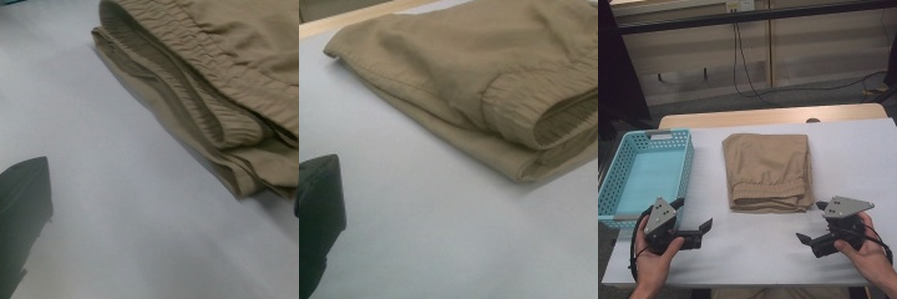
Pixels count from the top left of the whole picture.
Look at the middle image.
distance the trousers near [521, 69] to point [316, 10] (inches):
55.9
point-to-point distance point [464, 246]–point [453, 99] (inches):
4.2
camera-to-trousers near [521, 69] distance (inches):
9.8
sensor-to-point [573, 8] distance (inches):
12.9
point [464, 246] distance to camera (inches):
7.2
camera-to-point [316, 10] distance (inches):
55.9
